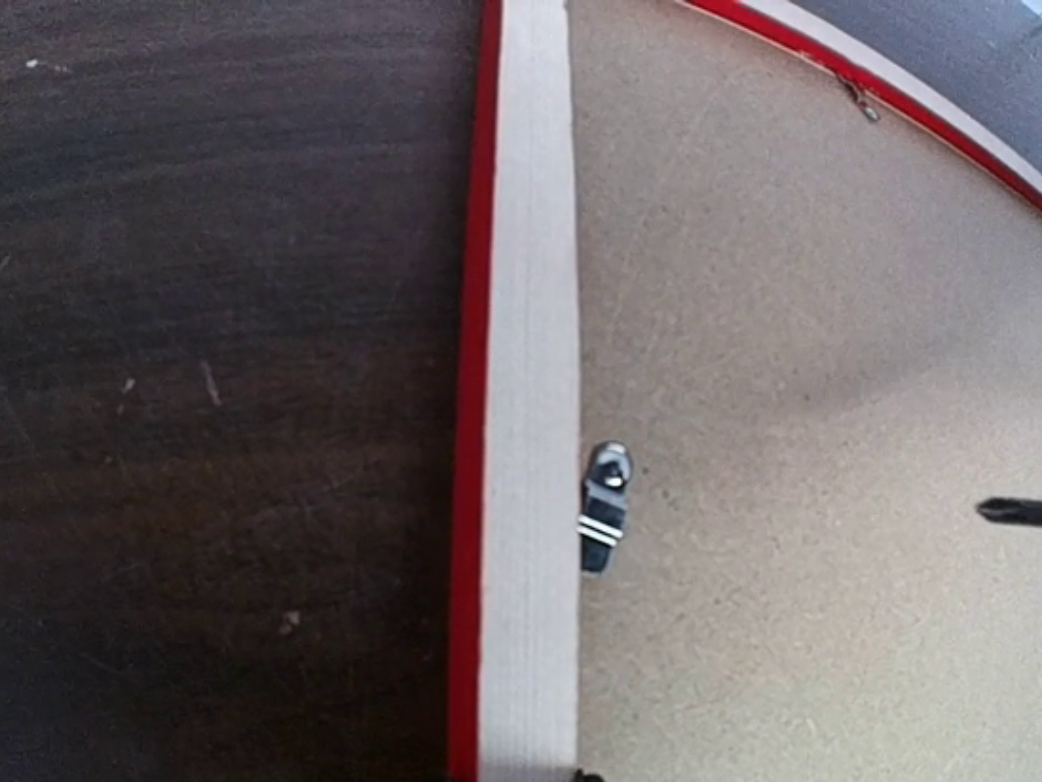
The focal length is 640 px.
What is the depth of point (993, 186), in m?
0.191
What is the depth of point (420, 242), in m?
0.118
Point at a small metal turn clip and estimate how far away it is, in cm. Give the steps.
Position in the image: (606, 505)
Edges: (596, 574), (610, 444)
Apparent size = sqrt((610 - 596)^2 + (574 - 444)^2) = 131 px
Actual size ≈ 2.3 cm
Distance from the camera = focal length * actual size / apparent size = 640 * 2.3 / 131 = 11.2 cm
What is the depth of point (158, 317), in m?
0.100
